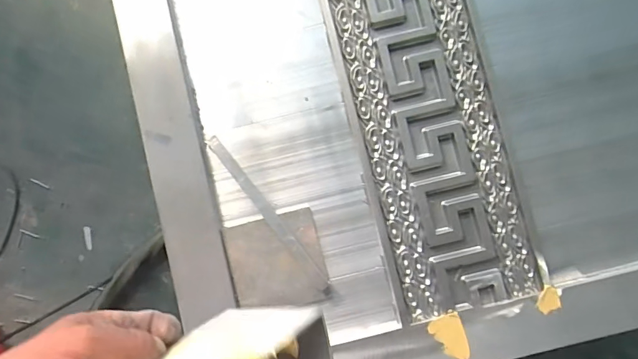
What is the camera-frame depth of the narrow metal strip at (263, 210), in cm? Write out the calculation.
Edge pixels: (209, 137), (326, 286)
Actual size parallel to the image plane ~ 24.3 cm
Apparent size = sqrt((326 - 209)**2 + (286 - 137)**2) = 189 px
Focal length ~ 410 px
Distance = focal length * actual size / apparent size = 410 * 24.3 / 189 = 52.7 cm
